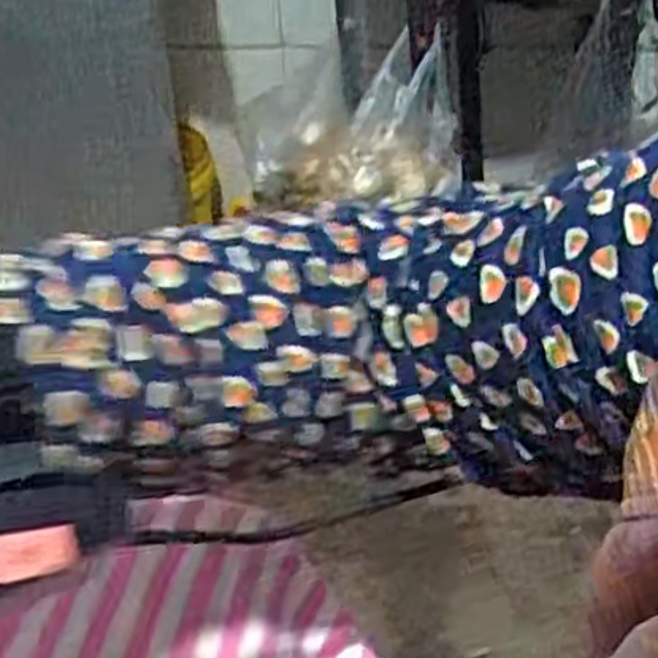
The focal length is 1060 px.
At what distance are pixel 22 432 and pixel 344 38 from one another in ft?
3.613

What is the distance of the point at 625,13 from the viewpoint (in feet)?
4.159

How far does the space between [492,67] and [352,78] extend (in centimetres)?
21.1

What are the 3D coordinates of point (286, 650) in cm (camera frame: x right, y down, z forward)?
(-2.0, 14.9, 50.0)

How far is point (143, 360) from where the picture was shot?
0.322 metres

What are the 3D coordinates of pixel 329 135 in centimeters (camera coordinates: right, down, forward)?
(0.0, -26.0, 142.0)

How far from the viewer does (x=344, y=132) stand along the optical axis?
4.638 ft

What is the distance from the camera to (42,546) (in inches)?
11.72

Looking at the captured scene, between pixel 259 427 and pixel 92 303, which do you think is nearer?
pixel 92 303

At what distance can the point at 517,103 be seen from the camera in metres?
1.320

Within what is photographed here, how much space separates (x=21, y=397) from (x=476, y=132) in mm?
1076

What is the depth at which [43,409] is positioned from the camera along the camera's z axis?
304 millimetres

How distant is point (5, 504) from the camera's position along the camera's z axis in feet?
0.990

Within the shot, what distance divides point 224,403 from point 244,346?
1.9 cm

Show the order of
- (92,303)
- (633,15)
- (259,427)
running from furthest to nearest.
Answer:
(633,15) → (259,427) → (92,303)

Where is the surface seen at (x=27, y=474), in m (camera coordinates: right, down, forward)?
(-0.085, 0.041, 0.306)

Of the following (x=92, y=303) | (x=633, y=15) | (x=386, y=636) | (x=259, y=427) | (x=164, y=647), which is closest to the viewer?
(x=92, y=303)

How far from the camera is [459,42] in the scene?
45.39 inches

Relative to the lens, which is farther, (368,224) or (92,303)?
(368,224)

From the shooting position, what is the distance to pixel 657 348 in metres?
0.287

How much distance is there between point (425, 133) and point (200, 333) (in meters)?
0.864

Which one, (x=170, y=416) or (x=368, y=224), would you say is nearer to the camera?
(x=170, y=416)

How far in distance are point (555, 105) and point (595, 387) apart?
1117 mm
